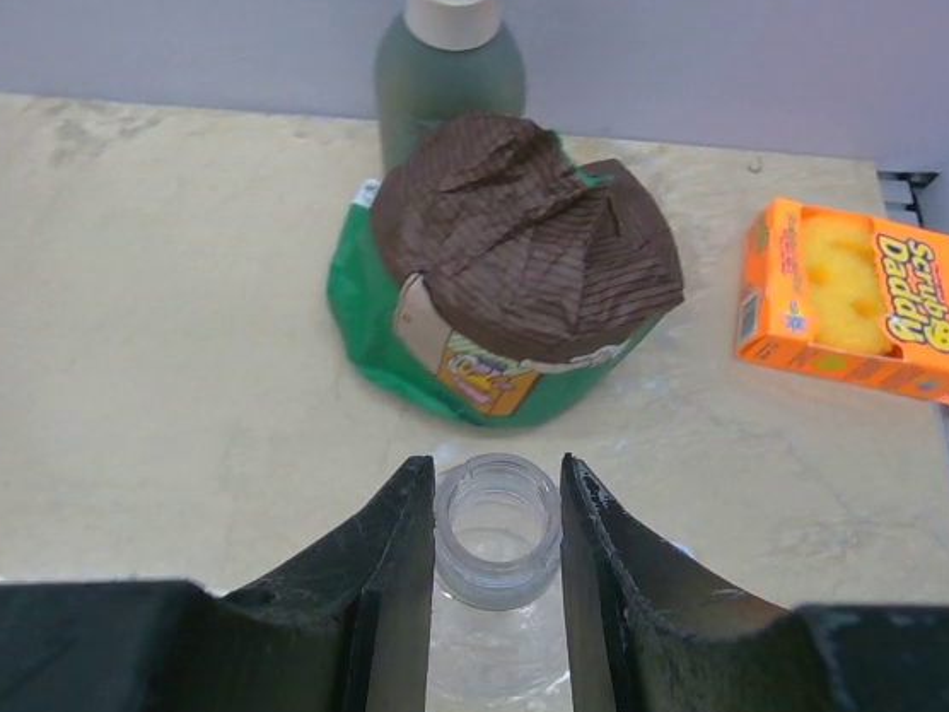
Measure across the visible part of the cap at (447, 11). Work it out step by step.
Actual size ≈ 4.5 cm
Edges: (405, 11), (499, 11)
Size in the image = 499 − 405 = 94 px
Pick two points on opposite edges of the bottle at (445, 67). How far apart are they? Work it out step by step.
Actual size ≈ 7.7 cm
Edges: (376, 73), (520, 61)
Size in the image = √((520 − 376)² + (73 − 61)²) = 144 px
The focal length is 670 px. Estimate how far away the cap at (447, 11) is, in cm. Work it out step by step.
Depth = focal length × actual size / size in the image = 670 × 4.5 / 94 = 32.1 cm
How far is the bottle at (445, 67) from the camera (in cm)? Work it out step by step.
Depth = focal length × actual size / size in the image = 670 × 7.7 / 144 = 35.8 cm
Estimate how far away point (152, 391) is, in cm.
39.4
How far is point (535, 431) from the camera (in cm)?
40.8
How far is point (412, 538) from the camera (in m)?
0.098
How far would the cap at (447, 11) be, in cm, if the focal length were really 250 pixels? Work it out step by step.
Depth = focal length × actual size / size in the image = 250 × 4.5 / 94 = 12.0 cm
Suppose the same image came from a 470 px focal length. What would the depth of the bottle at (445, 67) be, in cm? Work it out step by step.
Depth = focal length × actual size / size in the image = 470 × 7.7 / 144 = 25.1 cm
